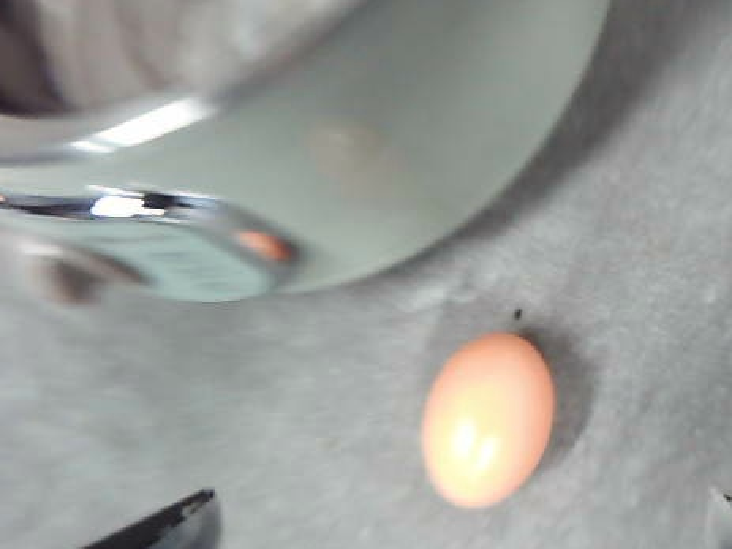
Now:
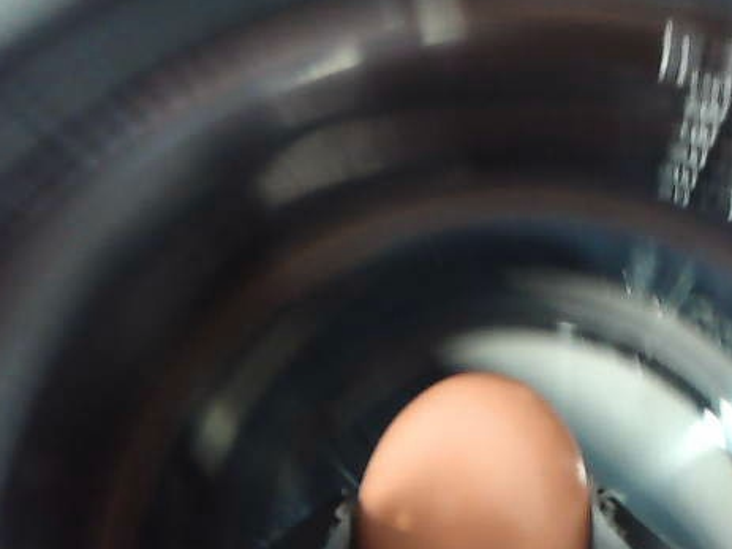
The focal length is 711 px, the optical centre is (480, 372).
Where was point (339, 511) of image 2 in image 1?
on the gripper
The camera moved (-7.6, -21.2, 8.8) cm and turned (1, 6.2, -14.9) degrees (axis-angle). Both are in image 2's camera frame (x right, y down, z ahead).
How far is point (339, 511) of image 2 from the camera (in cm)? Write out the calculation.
Same point in image 1: it moves with the camera, so can't triangulate
Depth by eye ≈ 11.7 cm
